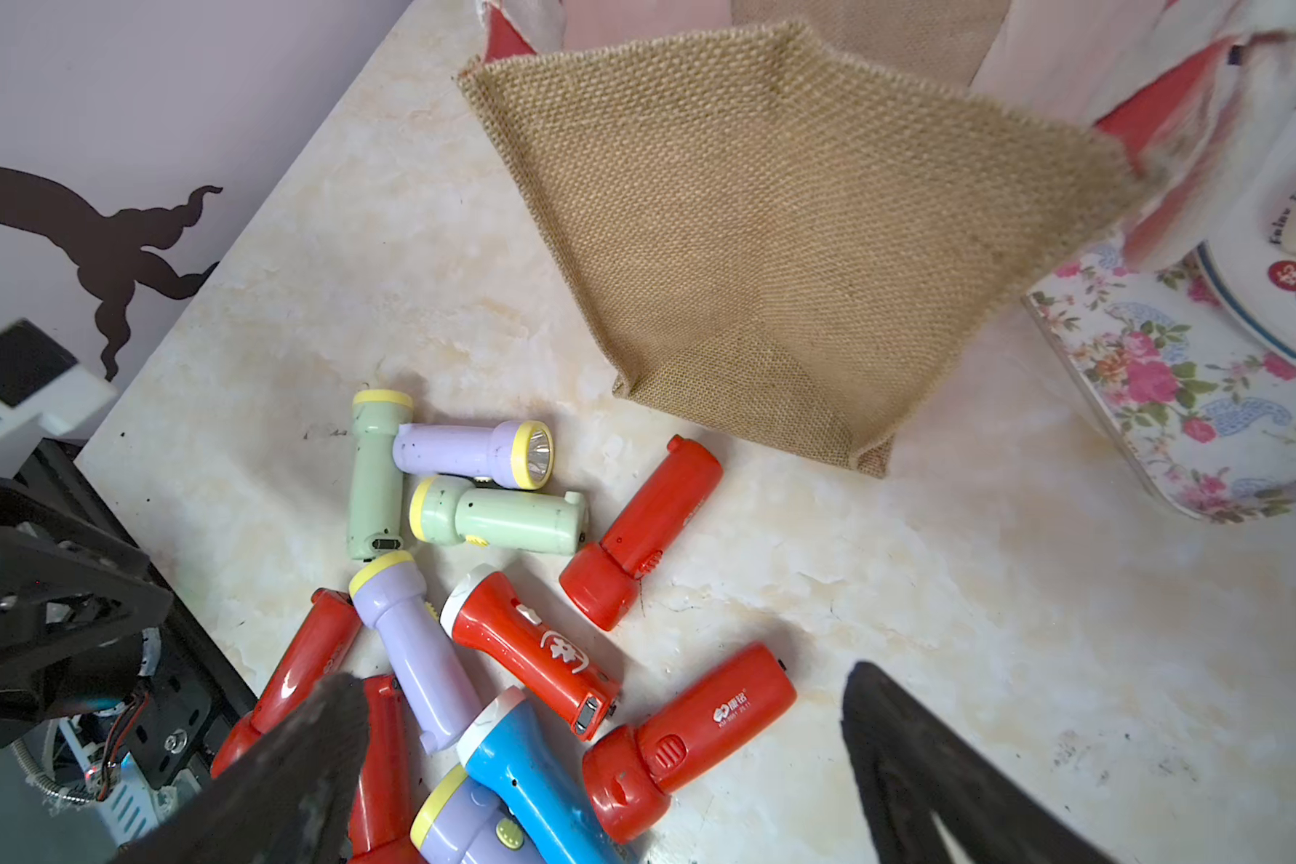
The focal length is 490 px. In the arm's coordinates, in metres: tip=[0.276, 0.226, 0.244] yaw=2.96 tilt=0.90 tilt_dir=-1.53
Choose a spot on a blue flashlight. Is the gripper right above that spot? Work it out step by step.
Blue flashlight: at (528, 778)
Spot straight below the gripper: (706, 661)
Gap right in the image ≈ -0.099 m
Gap up in the image ≈ -0.057 m
Image right, in the arm's axes = (cos(yaw), sin(yaw)) = (cos(2.96), sin(2.96)) = (-0.984, 0.181)
Image up, in the arm's axes = (-sin(yaw), cos(yaw)) = (-0.181, -0.984)
Move = gap right × image right + gap up × image up = -0.099 × (-0.984, 0.181) + (-0.057) × (-0.181, -0.984) = (0.108, 0.038) m
New position = tip + move = (0.276, 0.226) + (0.108, 0.038) = (0.384, 0.264) m
Length of the move = √(0.108² + 0.038²) = 0.114 m
Lined up (within 0.02 m)? 0.114 ≥ 0.02, so no
